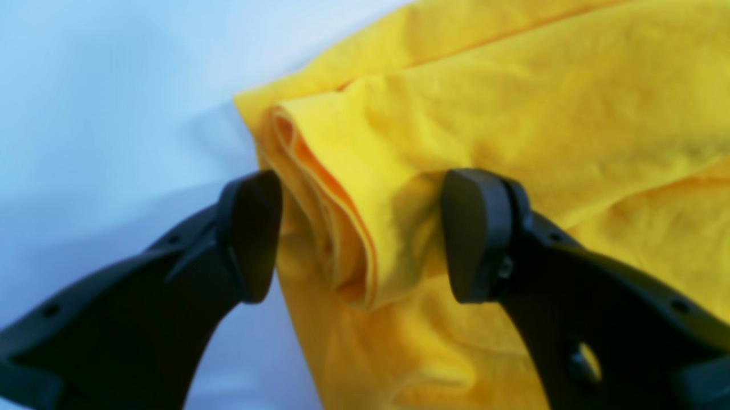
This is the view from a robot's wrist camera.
Question: Estimate the camera's range to point x=177, y=36. Answer in cm. Round it. Spell it out.
Answer: twelve centimetres

Question: Please give distance of point x=102, y=174 from point x=177, y=36. Answer in cm. Round it. Spell it out.
Answer: seven centimetres

Question: What is the distance between the camera and point x=683, y=232? Answer in cm. Round it. Spell it out.
Answer: eleven centimetres

